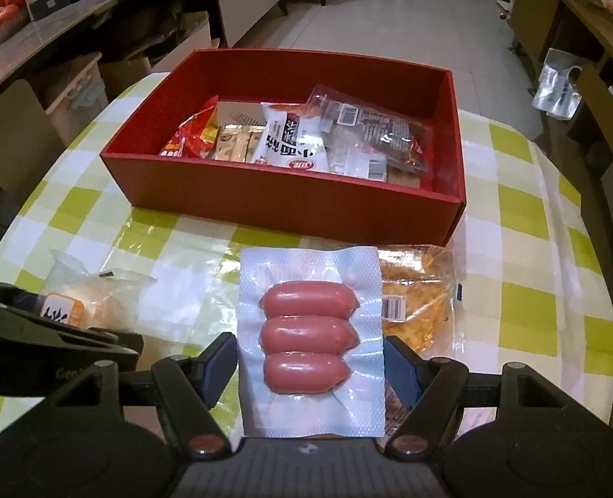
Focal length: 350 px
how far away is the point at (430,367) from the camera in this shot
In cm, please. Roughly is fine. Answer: 10 centimeters
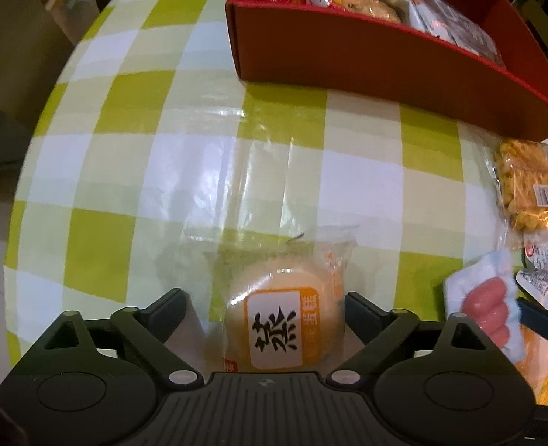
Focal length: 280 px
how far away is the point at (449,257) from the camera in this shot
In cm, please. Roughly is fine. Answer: 16 centimeters
